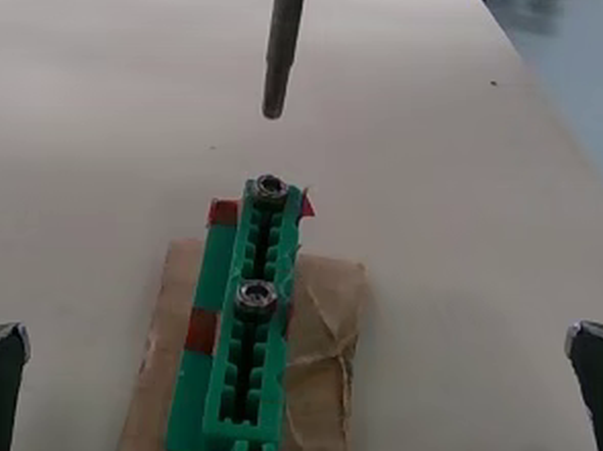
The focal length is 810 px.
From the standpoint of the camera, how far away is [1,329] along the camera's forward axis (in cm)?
9.4

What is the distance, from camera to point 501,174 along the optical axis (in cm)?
15.2

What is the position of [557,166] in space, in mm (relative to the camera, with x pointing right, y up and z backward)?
(47, 11, -156)

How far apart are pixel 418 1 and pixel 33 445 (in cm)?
14.9

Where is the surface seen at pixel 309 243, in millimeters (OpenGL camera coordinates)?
(1, -3, -131)

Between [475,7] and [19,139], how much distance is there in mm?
118

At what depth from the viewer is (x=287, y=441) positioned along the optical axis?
95mm

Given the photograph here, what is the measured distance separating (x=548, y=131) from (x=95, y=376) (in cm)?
10.3

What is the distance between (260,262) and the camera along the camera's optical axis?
0.354 ft

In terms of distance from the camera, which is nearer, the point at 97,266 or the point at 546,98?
the point at 97,266

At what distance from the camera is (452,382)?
11.2 cm

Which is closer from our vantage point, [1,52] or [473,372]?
[473,372]

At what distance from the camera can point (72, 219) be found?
12.9 centimetres

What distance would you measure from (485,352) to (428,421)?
1.6 cm

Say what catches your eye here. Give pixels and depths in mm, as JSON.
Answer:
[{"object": "brown cardboard scrap", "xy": [311, 425], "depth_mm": 98}, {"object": "green screw holder", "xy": [248, 333], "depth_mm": 95}]

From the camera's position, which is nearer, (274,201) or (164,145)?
(274,201)

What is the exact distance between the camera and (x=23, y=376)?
104 millimetres

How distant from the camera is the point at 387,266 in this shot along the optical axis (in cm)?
12.9
